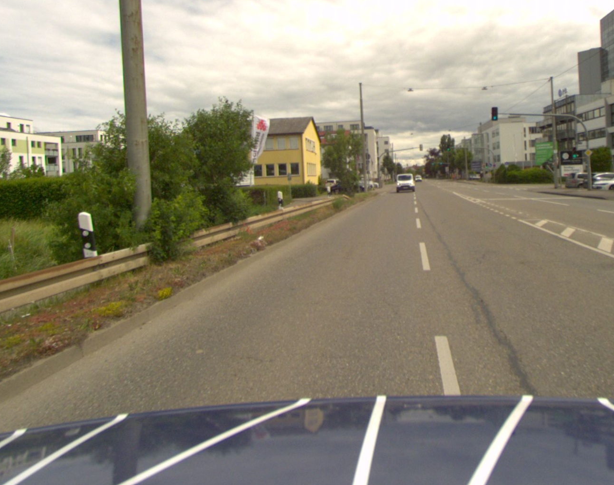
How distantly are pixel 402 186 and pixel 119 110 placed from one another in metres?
41.5

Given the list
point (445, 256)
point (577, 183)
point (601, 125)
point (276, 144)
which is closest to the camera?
point (445, 256)

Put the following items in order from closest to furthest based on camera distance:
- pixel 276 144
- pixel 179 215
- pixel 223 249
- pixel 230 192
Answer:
pixel 179 215, pixel 223 249, pixel 230 192, pixel 276 144

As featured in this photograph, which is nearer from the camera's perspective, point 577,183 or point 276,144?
point 577,183

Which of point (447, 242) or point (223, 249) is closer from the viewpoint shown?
point (223, 249)

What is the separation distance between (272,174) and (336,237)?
57.3 m

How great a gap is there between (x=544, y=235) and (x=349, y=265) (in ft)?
18.7

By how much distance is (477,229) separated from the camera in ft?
40.0

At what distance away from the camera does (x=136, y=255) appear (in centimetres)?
671

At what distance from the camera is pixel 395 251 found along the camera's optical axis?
9.57 metres

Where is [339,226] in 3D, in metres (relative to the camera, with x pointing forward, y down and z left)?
(15.32, -0.60, -1.24)

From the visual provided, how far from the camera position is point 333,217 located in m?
17.3

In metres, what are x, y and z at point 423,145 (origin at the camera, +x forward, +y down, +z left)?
(63.34, -14.77, -18.08)

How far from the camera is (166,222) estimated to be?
7.09m

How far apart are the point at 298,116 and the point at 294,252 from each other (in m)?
53.1

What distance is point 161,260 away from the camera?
7419 mm

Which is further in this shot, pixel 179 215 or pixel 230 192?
pixel 230 192

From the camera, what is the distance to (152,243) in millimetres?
6855

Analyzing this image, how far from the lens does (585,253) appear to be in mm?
7952

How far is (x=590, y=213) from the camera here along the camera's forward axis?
15.0m

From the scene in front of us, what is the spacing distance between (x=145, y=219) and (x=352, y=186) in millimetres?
23612

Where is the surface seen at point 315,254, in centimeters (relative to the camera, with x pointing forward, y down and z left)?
(998, 24, -25)

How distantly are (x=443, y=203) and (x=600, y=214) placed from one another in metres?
9.71
